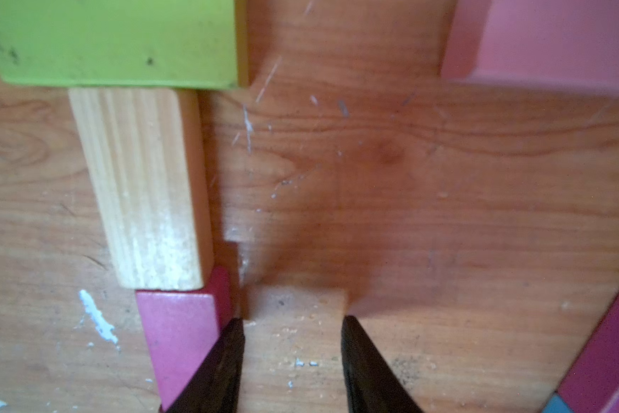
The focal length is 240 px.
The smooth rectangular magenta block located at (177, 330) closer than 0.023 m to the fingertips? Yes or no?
No.
